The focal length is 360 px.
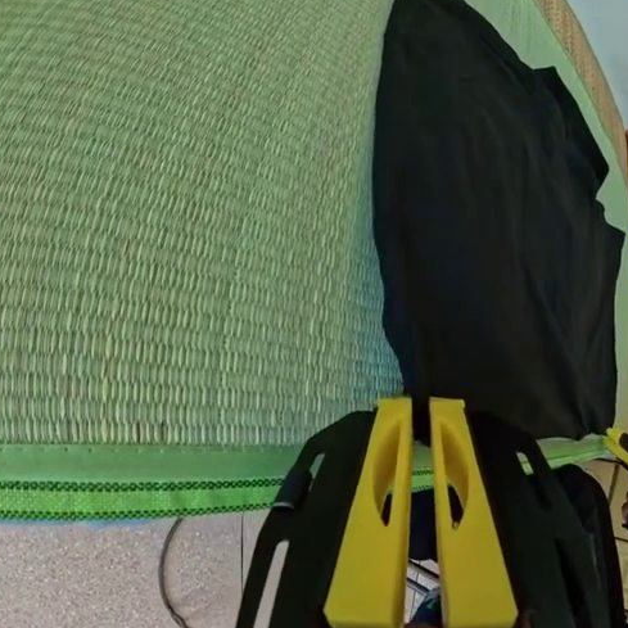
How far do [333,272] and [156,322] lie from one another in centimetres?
9.9

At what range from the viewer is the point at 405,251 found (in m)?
0.23

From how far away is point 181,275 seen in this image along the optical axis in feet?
0.54

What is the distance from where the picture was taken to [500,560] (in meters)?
0.05

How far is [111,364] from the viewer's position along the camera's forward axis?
0.14m

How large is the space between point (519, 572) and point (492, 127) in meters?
0.33

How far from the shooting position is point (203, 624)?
644 mm

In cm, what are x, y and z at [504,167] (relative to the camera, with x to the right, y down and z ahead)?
(15.3, -13.8, 28.2)

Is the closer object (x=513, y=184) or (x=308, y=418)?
(x=308, y=418)

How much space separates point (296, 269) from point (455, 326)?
113 mm

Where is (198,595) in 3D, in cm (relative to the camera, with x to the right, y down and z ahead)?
(-31.3, 59.6, 65.4)

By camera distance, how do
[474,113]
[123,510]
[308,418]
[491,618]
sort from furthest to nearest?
[474,113]
[308,418]
[123,510]
[491,618]

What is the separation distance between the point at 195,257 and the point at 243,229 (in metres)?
0.03

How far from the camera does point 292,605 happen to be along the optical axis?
0.06m

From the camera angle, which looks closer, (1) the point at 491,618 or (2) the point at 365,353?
(1) the point at 491,618

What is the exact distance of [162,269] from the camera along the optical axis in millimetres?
160

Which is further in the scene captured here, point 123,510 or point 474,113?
point 474,113

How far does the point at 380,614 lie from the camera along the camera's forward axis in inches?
1.95

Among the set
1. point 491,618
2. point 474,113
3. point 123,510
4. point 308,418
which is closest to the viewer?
point 491,618

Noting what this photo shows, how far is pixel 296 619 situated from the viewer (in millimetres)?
52

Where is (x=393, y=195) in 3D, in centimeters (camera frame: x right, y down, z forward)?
(4.7, -7.7, 22.9)

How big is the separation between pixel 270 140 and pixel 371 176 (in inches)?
2.84

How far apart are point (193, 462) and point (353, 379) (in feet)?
0.33
